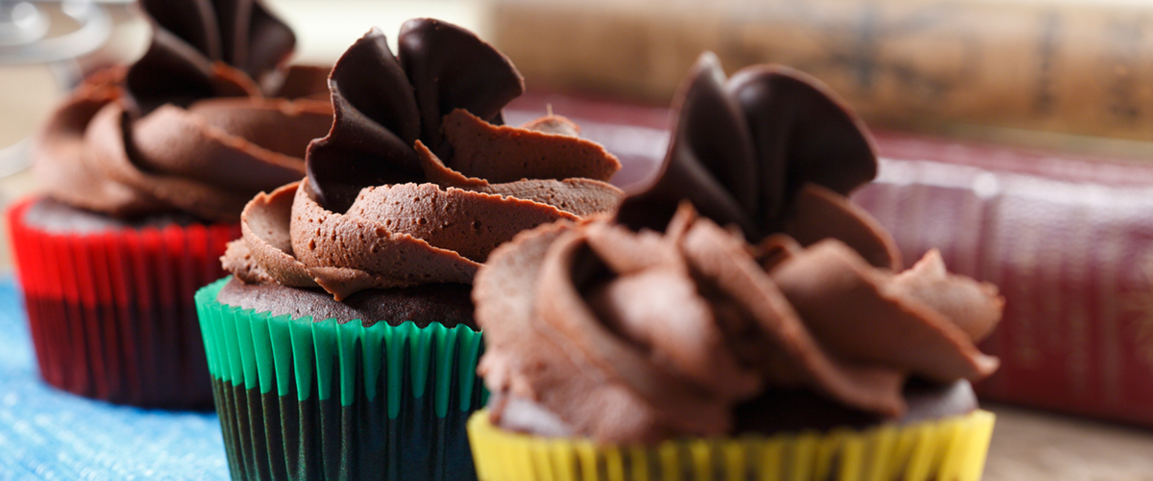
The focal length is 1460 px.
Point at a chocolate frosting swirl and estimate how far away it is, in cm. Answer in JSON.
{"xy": [726, 289], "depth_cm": 17.9}
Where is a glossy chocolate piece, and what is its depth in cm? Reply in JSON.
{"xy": [762, 157], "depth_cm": 20.3}
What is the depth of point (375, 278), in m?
0.230
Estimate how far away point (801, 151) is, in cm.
20.7
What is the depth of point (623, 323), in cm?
18.2
